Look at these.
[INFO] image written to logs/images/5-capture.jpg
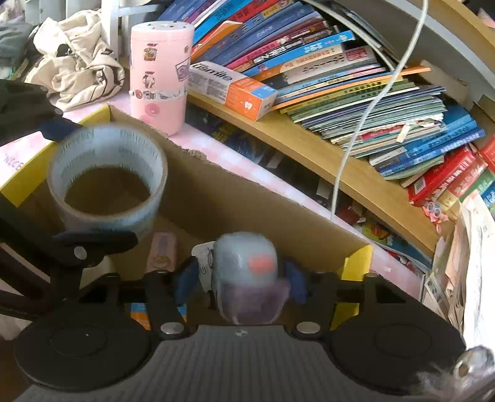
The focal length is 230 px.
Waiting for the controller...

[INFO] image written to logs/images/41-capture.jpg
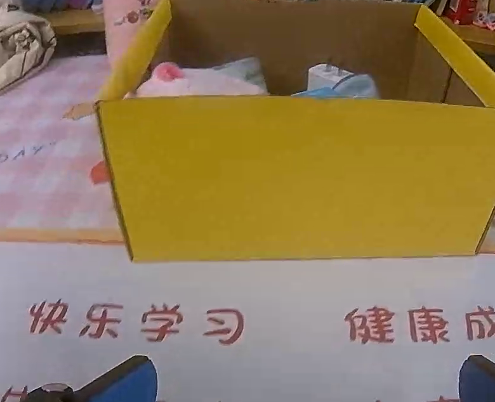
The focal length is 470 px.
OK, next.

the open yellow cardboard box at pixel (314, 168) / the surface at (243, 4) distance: 0.217 m
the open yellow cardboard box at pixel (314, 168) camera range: 0.260 m
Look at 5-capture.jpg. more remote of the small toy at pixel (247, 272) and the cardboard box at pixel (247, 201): The cardboard box
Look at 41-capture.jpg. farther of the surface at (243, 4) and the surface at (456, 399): The surface at (243, 4)
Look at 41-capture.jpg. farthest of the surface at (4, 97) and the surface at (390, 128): The surface at (4, 97)
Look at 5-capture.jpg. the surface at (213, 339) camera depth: 0.052 m
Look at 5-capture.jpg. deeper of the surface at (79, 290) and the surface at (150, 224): The surface at (150, 224)
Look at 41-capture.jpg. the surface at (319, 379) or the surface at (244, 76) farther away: The surface at (244, 76)
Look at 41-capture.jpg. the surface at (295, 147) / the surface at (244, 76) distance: 0.159 m
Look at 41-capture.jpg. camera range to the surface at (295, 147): 0.251 m
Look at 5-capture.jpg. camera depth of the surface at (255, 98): 0.300 m
